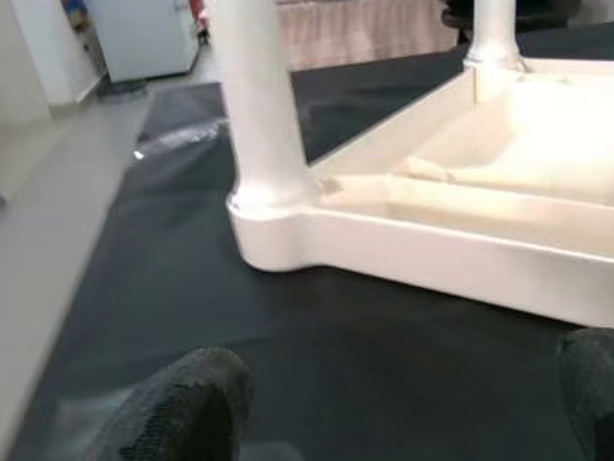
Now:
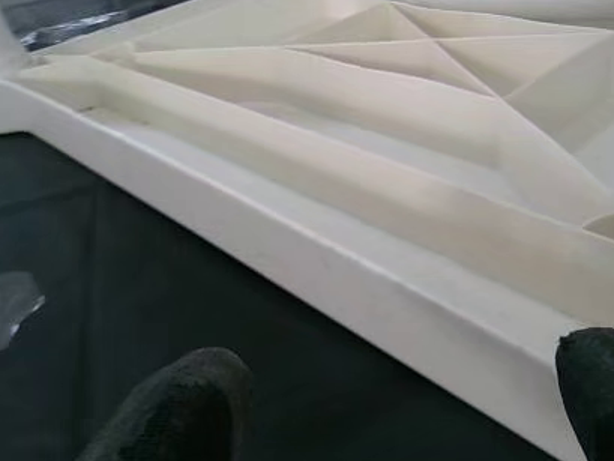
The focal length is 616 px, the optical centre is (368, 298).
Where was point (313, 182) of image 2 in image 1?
out of view
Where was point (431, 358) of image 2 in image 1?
out of view
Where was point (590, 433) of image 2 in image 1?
on the gripper
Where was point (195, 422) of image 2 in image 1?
on the gripper
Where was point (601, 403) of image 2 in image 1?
on the gripper
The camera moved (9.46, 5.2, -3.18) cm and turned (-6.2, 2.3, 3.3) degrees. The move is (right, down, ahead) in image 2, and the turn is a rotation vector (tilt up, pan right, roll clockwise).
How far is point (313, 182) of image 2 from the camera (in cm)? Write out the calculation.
Same point in image 1: out of view, so can't triangulate
Estimated depth ≈ 22.8 cm
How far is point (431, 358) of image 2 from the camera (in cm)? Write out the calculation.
Same point in image 1: out of view, so can't triangulate
Estimated depth ≈ 16.2 cm
